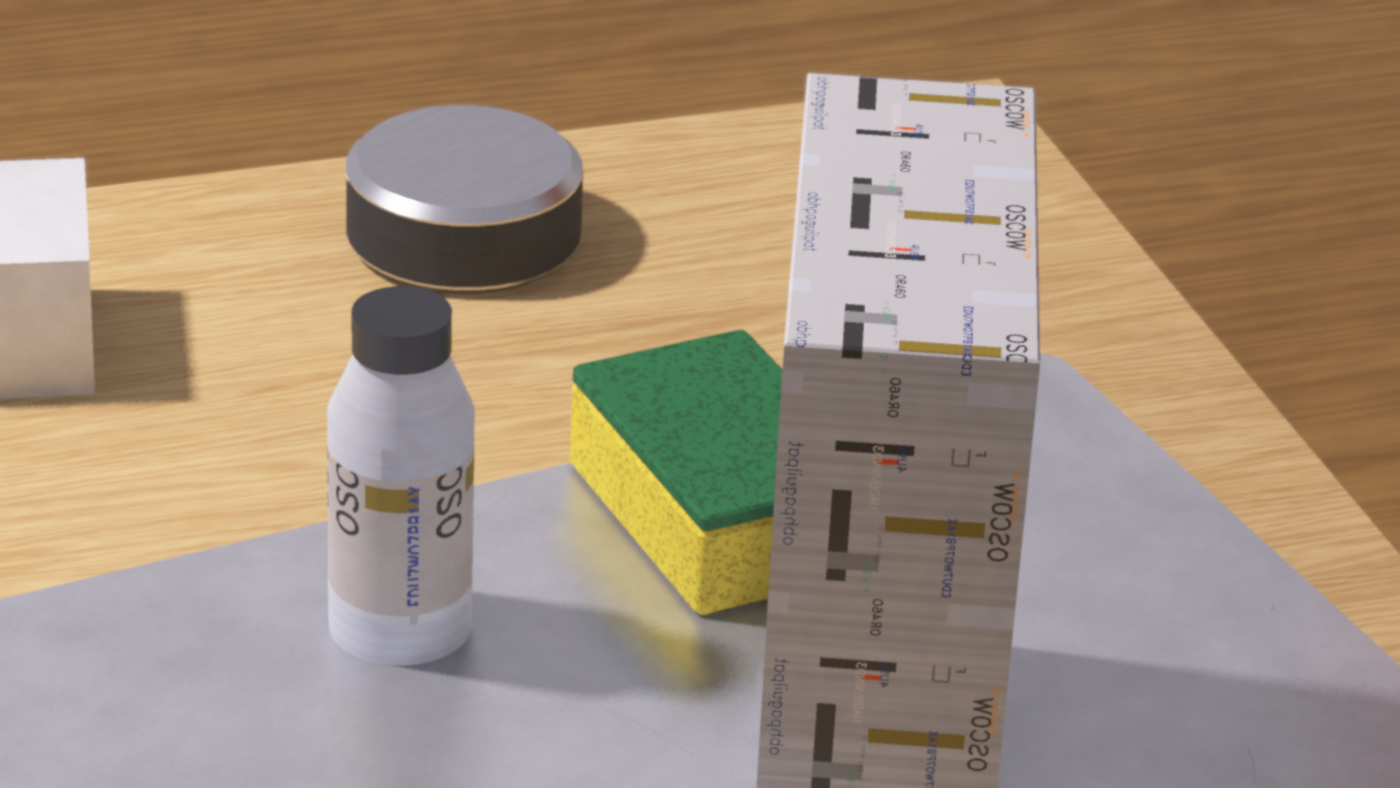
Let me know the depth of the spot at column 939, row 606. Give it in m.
1.08 m
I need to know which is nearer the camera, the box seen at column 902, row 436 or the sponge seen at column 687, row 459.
the box
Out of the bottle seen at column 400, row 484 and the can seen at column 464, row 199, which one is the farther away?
the can
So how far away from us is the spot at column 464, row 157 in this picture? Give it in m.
1.46 m
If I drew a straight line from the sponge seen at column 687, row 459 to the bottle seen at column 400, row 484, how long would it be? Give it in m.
0.11 m
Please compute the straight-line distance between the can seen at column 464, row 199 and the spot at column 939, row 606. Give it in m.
0.40 m
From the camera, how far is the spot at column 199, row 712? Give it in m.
1.23 m
